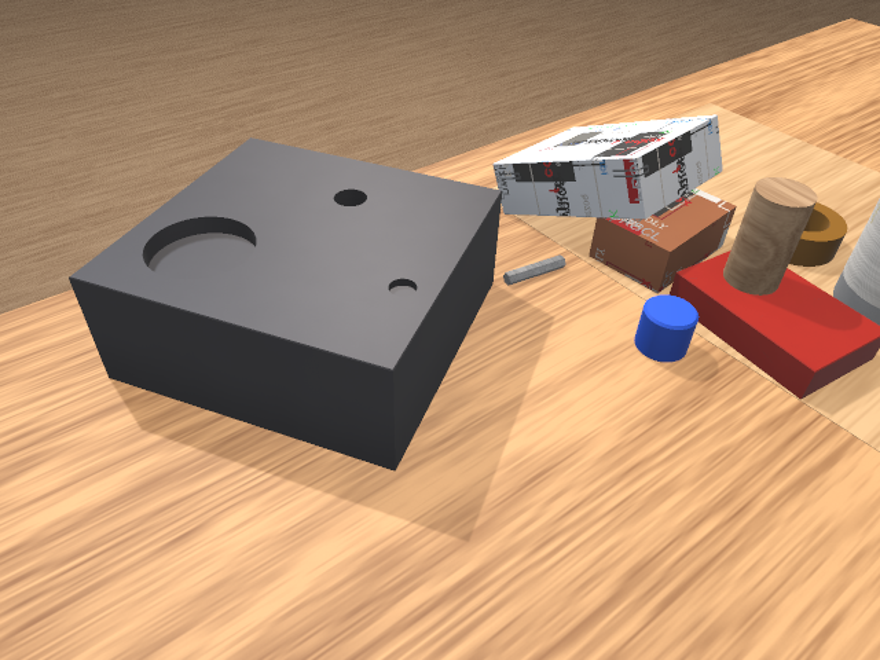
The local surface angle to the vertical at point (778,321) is 90°.
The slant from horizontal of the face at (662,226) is 0°.
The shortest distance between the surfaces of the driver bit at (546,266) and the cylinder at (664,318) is 0.07 m.
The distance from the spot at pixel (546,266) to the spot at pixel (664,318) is 0.09 m.
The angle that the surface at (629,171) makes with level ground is 90°.
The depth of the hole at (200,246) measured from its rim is 0.01 m.
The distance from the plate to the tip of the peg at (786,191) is 0.06 m.
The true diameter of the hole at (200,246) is 0.05 m.
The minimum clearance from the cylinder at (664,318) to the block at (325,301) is 0.09 m.
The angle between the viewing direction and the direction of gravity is 49°.
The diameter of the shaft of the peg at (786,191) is 0.03 m.
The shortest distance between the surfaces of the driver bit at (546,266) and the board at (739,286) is 0.06 m.
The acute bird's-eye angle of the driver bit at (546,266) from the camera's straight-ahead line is 60°.
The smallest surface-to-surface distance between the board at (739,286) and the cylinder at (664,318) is 0.02 m.
